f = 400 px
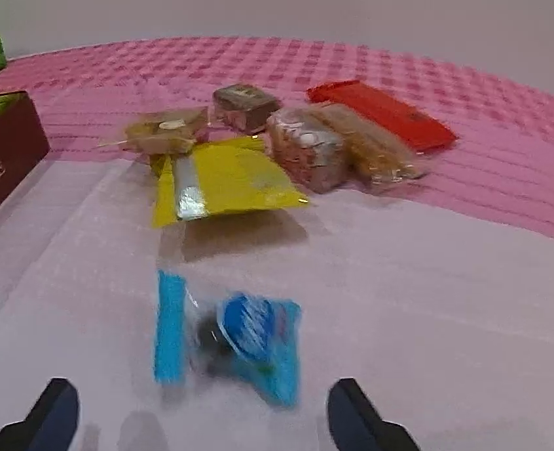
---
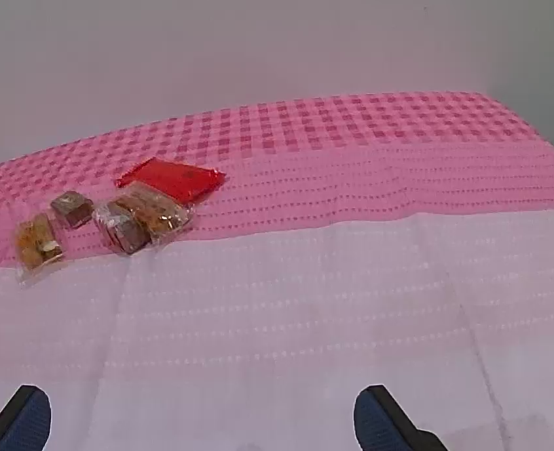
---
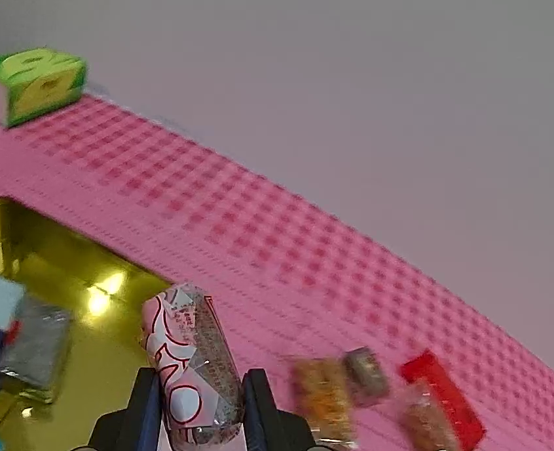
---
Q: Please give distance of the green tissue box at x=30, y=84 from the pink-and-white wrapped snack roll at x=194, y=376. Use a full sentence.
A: The segment joining the green tissue box at x=30, y=84 and the pink-and-white wrapped snack roll at x=194, y=376 has a length of 43.9 cm.
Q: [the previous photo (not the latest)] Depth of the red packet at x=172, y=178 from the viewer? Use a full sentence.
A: Looking through the camera, the red packet at x=172, y=178 is about 39.3 cm away.
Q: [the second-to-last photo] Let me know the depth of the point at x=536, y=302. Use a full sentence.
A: From where the picture was taken, the point at x=536, y=302 is about 24.2 cm away.
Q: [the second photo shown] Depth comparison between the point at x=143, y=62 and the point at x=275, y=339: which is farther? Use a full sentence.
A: Given the point at x=143, y=62 and the point at x=275, y=339, the farther one from the lens is the point at x=143, y=62.
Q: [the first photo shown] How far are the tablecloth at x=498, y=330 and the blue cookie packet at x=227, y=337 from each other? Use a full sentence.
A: The real-world distance between the tablecloth at x=498, y=330 and the blue cookie packet at x=227, y=337 is approximately 12.1 cm.
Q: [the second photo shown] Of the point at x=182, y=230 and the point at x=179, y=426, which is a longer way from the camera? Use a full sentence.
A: Between the point at x=182, y=230 and the point at x=179, y=426, the greater distance from the camera belongs to the point at x=182, y=230.
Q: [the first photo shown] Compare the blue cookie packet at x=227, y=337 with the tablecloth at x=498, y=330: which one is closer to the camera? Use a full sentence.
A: Comparing the blue cookie packet at x=227, y=337 and the tablecloth at x=498, y=330, the smaller distance from the camera belongs to the blue cookie packet.
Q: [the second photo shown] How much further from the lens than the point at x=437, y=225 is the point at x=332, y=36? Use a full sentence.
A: The distance from the camera to the point at x=332, y=36 minus the distance to the point at x=437, y=225 comes out to 19.6 cm.
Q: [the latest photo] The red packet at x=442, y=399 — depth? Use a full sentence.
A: The red packet at x=442, y=399 lies at roughly 33.4 cm from the camera.
